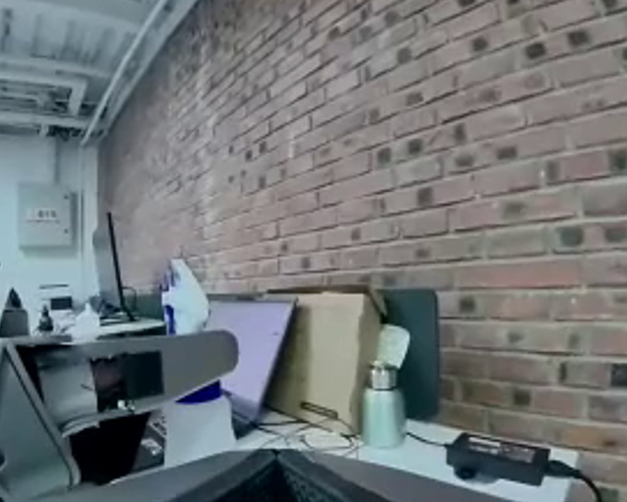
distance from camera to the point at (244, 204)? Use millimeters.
1184 mm
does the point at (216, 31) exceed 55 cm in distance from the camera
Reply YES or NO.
YES
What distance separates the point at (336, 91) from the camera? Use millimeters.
891 mm
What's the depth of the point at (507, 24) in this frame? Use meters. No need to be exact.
0.58 m
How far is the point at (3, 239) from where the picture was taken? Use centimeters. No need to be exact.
240 cm
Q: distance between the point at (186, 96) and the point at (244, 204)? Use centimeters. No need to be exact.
78 cm
